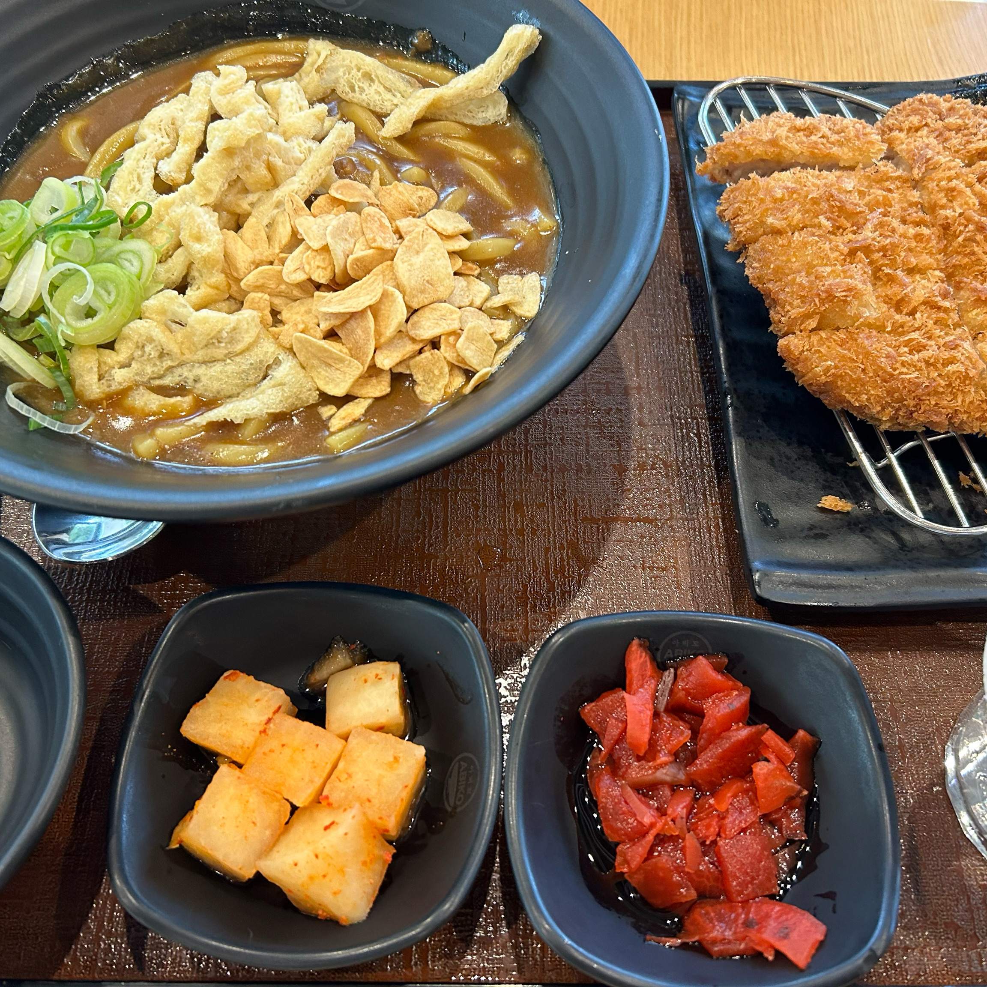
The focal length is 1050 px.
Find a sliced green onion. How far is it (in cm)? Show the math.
Position in the image: (102, 303)
Endpoints: (60, 330), (135, 278)
Span in pixels = sqrt((135 - 60)^2 + (330 - 278)^2) = 91 px
Actual span: about 2.4 cm
Distance = focal length * actual span / span in pixels = 1050 * 2.4 / 91 = 27.7 cm
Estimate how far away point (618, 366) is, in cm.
34.4
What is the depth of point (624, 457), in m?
0.328
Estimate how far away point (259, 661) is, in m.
0.282
